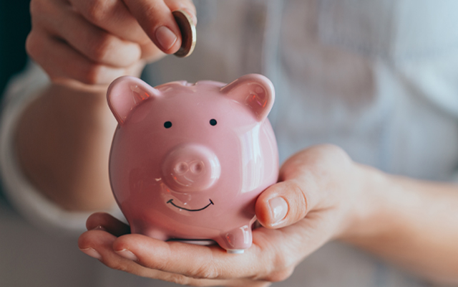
When the point at (82, 138) and the gold coin located at (185, 33) are compared by distance to the camera, the closer is the gold coin located at (185, 33).
When the piggy bank located at (192, 157) and the point at (429, 246) are compared by distance to the camera, the closer is the piggy bank located at (192, 157).
Measured from the camera, the point at (137, 188) is 298 millimetres away.
